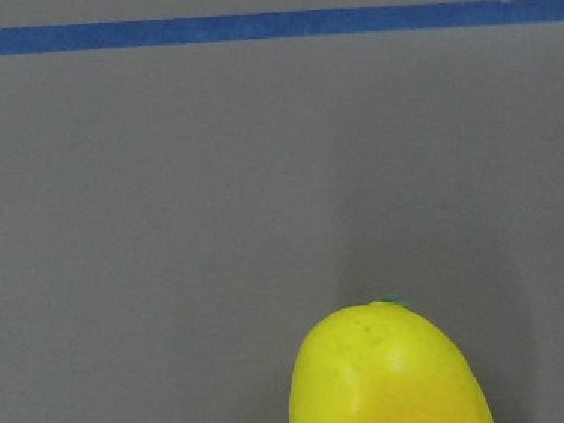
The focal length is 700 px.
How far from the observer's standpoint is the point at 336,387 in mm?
189

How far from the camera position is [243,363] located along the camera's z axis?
237 millimetres

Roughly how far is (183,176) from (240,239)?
0.098 feet

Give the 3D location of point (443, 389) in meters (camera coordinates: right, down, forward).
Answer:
(0.044, 0.049, 0.189)

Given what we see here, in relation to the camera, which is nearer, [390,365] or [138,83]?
[390,365]

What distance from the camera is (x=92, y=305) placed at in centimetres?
23.8

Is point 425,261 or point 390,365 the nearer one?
point 390,365

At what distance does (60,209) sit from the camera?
24.1 centimetres

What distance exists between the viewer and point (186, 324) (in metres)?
0.238

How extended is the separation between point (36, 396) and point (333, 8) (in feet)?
0.562

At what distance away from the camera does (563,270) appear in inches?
9.64

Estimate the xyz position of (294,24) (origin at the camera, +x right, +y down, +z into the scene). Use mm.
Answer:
(5, -67, 253)

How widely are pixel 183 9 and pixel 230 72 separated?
0.094 feet

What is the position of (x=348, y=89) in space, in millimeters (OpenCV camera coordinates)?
(24, -44, 251)

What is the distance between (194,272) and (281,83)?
74mm

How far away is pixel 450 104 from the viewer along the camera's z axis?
0.824 ft

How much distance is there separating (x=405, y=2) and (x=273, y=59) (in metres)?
0.053

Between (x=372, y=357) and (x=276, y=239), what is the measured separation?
0.068 metres

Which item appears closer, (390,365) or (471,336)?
(390,365)

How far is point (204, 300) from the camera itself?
23.9cm

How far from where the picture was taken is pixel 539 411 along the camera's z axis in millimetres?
238
